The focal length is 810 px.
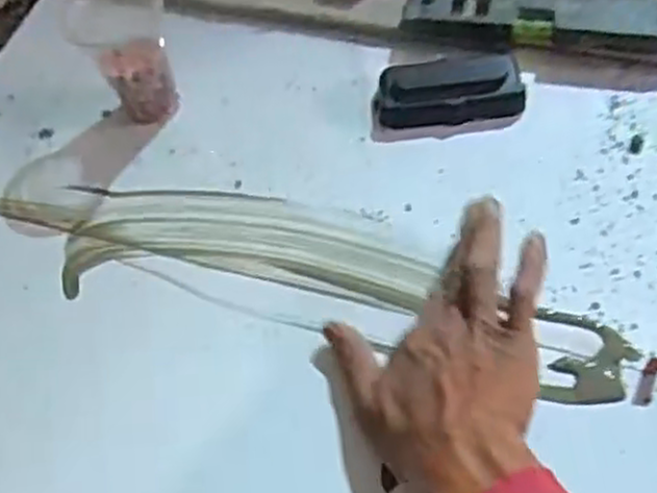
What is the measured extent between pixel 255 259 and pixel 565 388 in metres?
0.22

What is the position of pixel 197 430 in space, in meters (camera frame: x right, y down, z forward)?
(-0.078, 0.111, 0.496)

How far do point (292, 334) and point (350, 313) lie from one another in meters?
0.04

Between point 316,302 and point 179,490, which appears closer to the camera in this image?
point 179,490

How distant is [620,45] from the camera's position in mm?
586

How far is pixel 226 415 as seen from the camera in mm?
498

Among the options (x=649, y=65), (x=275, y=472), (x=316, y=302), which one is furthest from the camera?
(x=649, y=65)

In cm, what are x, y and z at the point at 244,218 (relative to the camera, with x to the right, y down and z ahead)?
(-5.8, -1.9, 57.4)

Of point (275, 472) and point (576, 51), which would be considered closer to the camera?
point (275, 472)

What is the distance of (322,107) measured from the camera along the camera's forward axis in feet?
2.01

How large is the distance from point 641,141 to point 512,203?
10.7 cm

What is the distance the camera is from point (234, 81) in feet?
2.07

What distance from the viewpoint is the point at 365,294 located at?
0.53m

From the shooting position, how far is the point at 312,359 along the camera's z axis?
505 mm

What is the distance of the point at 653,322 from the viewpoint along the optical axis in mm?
487

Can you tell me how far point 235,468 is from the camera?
480 millimetres

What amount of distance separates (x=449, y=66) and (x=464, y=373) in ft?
0.87

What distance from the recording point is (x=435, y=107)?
58.5 cm

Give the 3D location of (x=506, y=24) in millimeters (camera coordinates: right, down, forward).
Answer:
(136, -169, 604)

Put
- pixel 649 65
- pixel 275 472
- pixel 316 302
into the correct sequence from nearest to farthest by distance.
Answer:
pixel 275 472, pixel 316 302, pixel 649 65

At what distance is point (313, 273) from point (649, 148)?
0.26m

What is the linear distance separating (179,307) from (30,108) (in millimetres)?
229

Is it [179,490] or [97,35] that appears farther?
[97,35]
